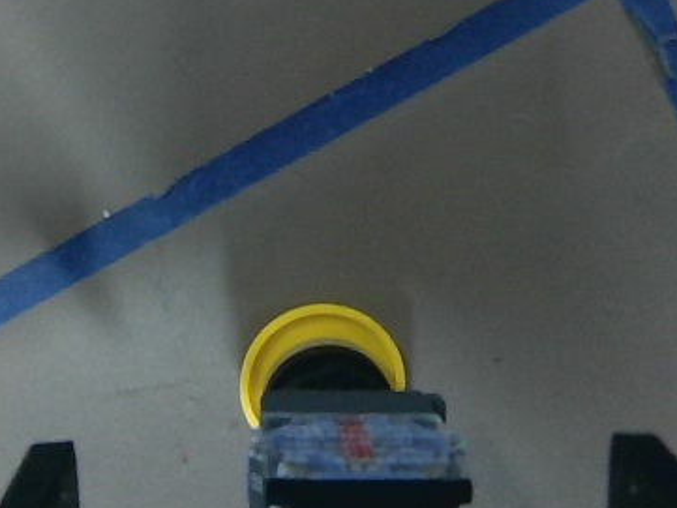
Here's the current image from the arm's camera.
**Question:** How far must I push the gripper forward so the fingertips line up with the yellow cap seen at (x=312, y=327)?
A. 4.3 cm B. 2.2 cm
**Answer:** A

